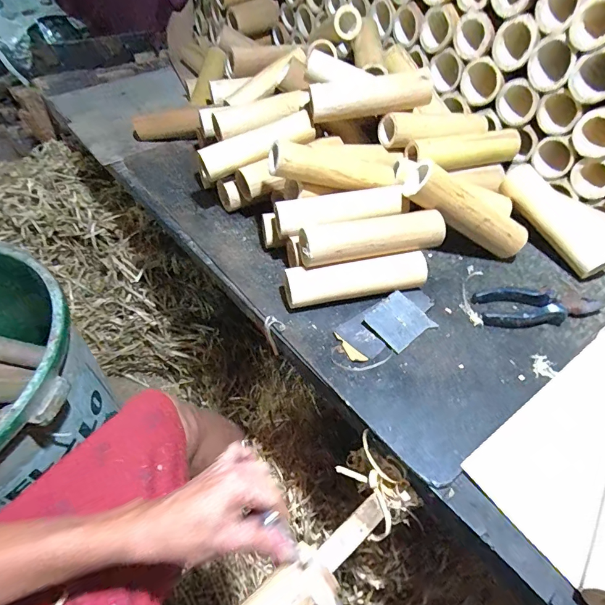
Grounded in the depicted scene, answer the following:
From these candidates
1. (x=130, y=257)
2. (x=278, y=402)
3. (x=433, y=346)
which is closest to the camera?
(x=433, y=346)

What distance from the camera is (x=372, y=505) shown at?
0.391m

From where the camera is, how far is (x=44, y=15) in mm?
1750

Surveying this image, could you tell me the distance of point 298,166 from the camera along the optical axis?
50.1cm

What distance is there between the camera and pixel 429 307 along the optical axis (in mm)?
505

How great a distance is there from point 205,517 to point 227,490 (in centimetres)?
2.7

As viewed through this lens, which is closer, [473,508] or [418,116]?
[473,508]

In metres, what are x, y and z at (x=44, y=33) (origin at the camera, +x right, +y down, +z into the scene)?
(-1.192, -1.240, 1.807)

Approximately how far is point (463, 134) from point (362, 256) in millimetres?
303

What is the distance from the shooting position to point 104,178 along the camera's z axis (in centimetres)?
97.7

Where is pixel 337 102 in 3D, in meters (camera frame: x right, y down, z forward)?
(0.051, -0.293, 0.574)

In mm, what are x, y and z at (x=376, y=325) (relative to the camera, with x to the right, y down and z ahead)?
(89, 28, 475)

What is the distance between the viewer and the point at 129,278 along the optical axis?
3.121 ft

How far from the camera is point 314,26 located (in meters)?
0.859

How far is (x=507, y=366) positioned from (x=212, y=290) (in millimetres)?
740

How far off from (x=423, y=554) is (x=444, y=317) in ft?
1.293

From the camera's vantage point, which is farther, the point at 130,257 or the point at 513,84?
the point at 130,257

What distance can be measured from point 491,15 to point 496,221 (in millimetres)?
323

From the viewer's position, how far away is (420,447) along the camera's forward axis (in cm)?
38.2

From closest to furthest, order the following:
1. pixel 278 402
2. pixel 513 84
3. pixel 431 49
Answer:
1. pixel 513 84
2. pixel 431 49
3. pixel 278 402

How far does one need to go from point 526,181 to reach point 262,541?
0.593 metres

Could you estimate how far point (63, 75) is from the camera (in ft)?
3.543

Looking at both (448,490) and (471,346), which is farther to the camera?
(471,346)
